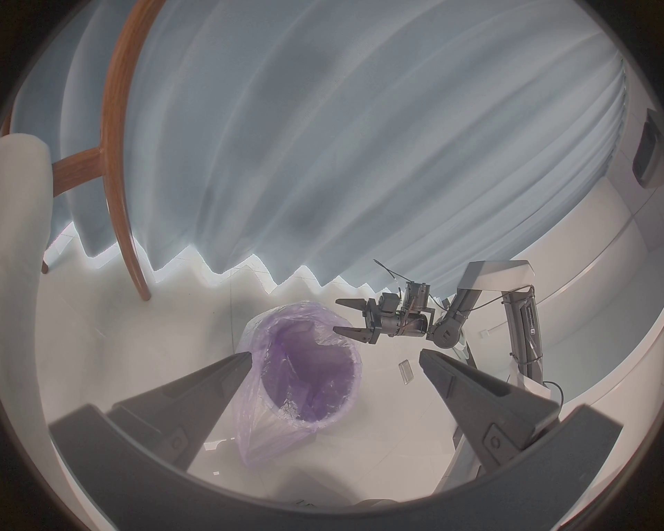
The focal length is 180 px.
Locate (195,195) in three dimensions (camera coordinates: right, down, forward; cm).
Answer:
(-28.9, -15.0, 30.7)

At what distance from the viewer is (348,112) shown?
0.251m

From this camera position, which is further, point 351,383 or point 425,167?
point 425,167

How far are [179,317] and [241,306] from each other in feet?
0.583

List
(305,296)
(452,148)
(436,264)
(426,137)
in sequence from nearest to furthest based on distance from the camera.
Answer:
1. (426,137)
2. (452,148)
3. (305,296)
4. (436,264)

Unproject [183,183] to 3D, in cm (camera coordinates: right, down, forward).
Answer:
(-27.5, -15.3, 25.3)

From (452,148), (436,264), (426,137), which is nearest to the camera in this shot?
(426,137)

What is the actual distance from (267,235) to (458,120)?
53.6cm

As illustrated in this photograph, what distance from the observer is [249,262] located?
1.965ft

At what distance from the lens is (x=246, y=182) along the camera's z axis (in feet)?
0.886

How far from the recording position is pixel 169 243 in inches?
13.26

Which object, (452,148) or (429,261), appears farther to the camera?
(429,261)

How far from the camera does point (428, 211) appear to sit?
467 mm

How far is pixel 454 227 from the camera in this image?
2.084 ft

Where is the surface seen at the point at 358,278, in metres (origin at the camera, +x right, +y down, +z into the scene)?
(0.123, 0.056, 0.841)

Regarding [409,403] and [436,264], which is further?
[436,264]

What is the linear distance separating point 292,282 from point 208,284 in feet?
1.005

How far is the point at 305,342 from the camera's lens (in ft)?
1.158

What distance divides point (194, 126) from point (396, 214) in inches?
20.14

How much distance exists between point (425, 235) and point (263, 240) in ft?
1.901

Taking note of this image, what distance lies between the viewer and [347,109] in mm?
242

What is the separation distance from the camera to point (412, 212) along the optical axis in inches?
19.00

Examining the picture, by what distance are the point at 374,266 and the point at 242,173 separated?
637mm
